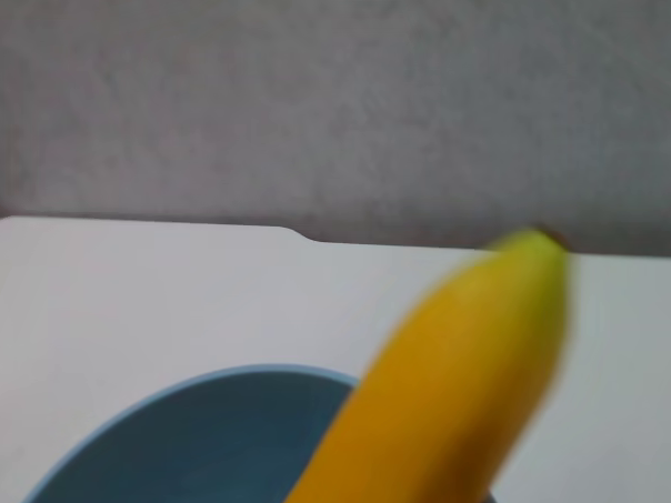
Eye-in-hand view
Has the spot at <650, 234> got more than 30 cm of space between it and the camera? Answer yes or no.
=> yes
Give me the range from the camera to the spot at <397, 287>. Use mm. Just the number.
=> 530
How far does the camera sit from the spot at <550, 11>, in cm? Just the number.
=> 45.4
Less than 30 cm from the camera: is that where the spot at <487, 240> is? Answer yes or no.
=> no
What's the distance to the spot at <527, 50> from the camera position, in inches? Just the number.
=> 18.6
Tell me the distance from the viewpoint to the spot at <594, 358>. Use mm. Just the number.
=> 420
